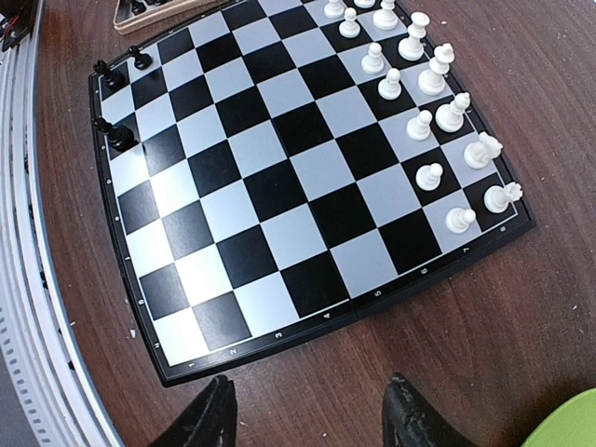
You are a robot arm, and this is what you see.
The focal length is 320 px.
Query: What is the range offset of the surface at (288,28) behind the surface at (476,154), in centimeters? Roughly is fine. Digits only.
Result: 4
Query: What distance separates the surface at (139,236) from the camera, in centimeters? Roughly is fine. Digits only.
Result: 20
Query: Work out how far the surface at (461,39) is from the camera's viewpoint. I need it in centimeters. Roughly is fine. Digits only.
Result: 22
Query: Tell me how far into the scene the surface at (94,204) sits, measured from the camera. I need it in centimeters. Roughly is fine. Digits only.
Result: 23
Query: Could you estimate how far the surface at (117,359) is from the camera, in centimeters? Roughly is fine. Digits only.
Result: 21
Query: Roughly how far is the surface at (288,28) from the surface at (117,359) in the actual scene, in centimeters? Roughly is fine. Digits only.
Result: 29
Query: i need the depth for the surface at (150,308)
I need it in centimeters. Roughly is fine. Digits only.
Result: 19
